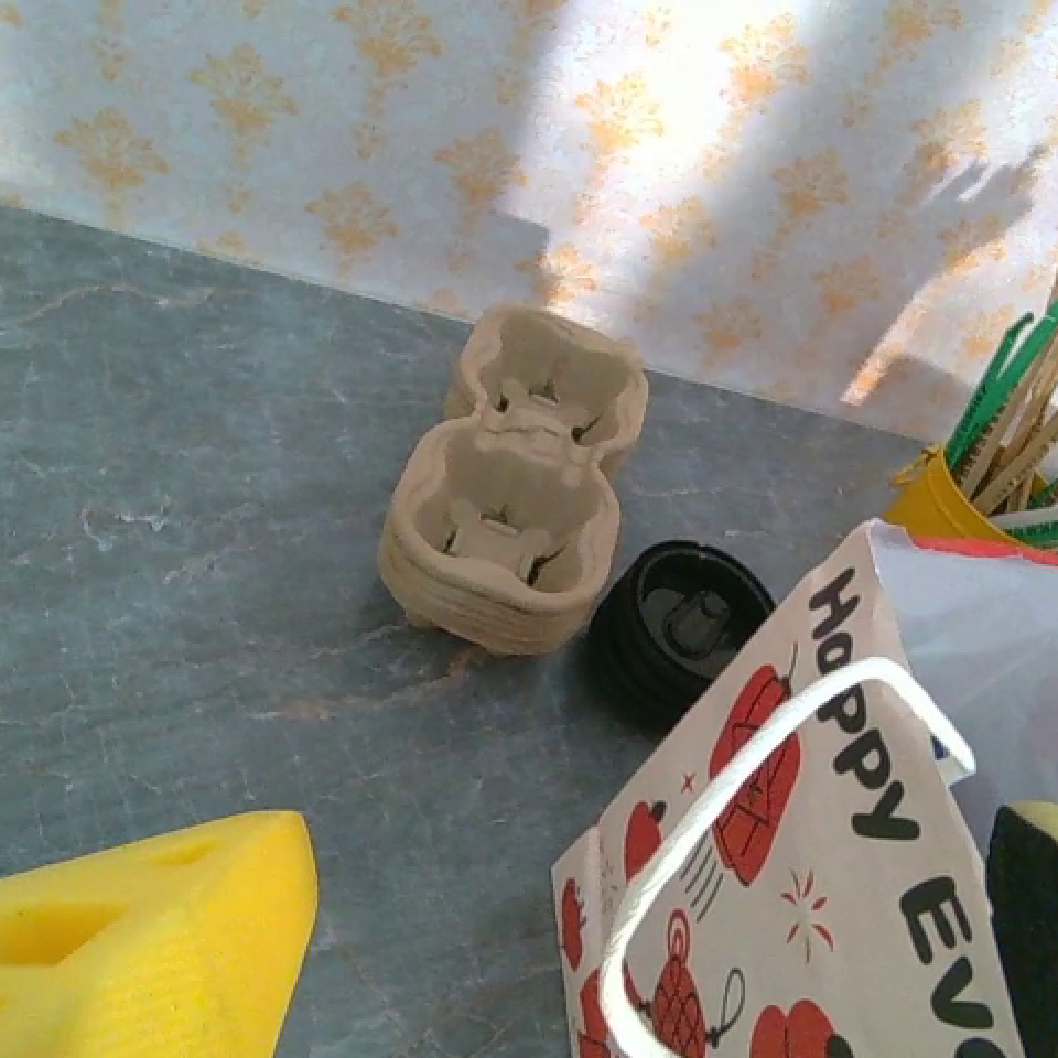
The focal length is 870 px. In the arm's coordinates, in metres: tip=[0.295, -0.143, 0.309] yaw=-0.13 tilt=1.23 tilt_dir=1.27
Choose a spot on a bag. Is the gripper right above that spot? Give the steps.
Bag: pixel (801, 898)
Where the gripper would land: below the image
Offset right in the image ≈ 0.080 m
Offset up in the image ≈ 0.036 m
Image right, in the arm's axes = (cos(yaw), sin(yaw)) = (cos(-0.13), sin(-0.13)) = (0.992, -0.130)
Image up, in the arm's axes = (-sin(yaw), cos(yaw)) = (0.130, 0.992)
Move = offset right · image right + offset up · image up = 0.080 · (0.992, -0.130) + 0.036 · (0.130, 0.992) = (0.084, 0.025) m
Target = tip + move = (0.295, -0.143) + (0.084, 0.025) = (0.379, -0.118) m
Distance to move = √(0.084² + 0.025²) = 0.088 m
Lined up (within 0.02 m)? 0.088 ≥ 0.02, so no
